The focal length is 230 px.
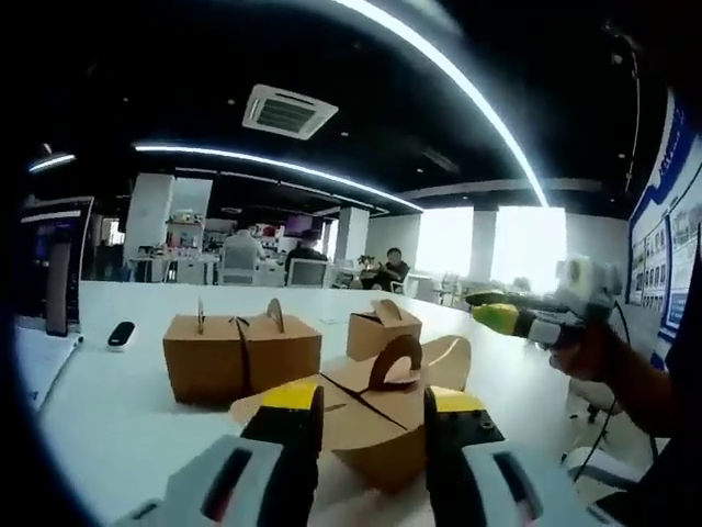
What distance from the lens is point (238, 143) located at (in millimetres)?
2618

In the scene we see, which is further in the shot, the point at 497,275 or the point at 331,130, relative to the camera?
the point at 497,275

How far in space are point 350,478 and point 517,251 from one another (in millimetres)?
4726

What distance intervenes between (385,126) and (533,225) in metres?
3.280

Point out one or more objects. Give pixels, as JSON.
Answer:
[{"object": "white table", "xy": [110, 406]}, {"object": "arched handle", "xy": [393, 362]}]

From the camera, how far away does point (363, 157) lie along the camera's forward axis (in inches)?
130.92

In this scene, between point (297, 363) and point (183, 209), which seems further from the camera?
point (183, 209)

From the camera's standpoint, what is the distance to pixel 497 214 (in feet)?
13.401

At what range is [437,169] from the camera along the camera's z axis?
347.3 centimetres

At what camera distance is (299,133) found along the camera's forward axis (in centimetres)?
228.3

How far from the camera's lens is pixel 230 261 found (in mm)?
2391

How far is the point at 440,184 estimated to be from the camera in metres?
4.144

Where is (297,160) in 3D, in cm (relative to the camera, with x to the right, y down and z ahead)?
(-120.9, -208.7, 345.1)

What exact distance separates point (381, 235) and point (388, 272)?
262.7 centimetres

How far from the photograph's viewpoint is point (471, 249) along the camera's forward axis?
14.672 feet

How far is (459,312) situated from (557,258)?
378.3 centimetres

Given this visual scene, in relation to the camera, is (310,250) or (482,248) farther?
(482,248)

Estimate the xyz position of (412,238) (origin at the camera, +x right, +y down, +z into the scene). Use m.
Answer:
(1.067, -1.039, 5.382)
